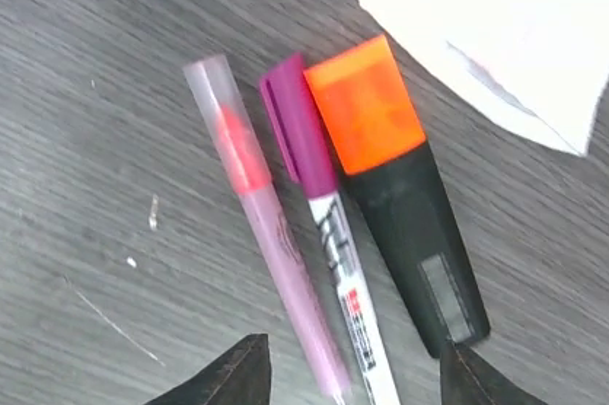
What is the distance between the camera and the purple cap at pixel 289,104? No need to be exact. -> Around 17 centimeters.
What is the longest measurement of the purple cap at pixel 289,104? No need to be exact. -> Around 4 centimeters.
